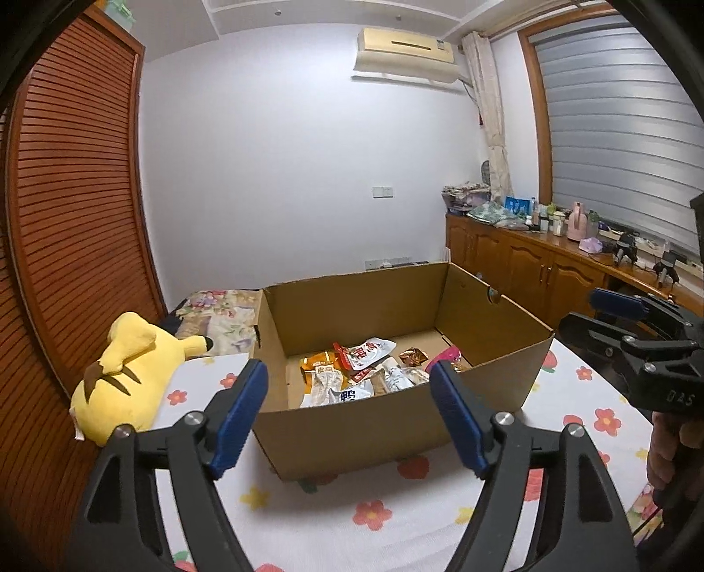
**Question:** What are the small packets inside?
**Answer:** The small packets are inside an open cardboard box.

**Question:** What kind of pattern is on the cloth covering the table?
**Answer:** Flowers and strawberries on white

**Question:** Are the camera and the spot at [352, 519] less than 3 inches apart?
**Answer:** No

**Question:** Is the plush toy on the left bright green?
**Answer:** No, the plush toy on the left is yellow.

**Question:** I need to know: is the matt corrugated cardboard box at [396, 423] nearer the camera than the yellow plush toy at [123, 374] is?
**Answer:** Yes

